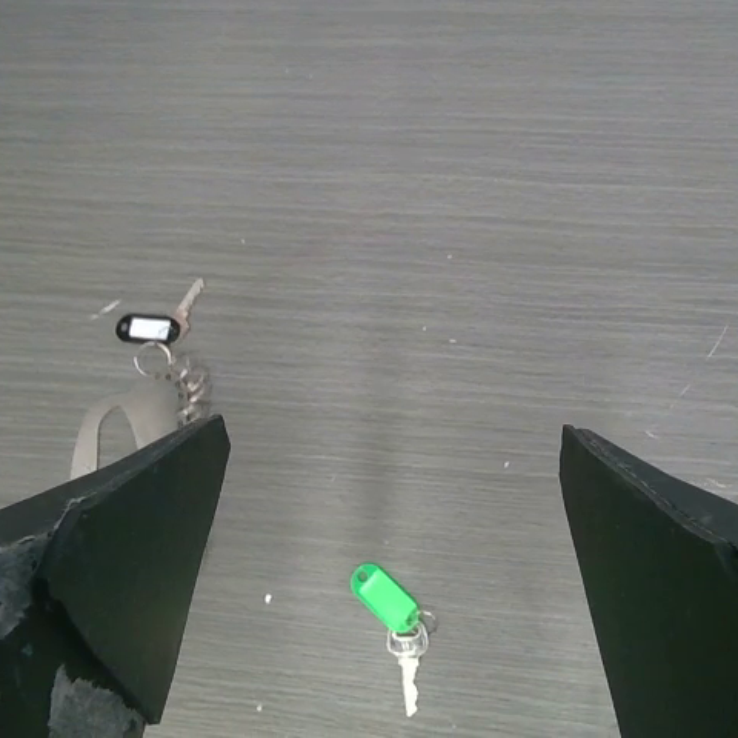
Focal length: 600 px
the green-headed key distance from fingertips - 251 mm
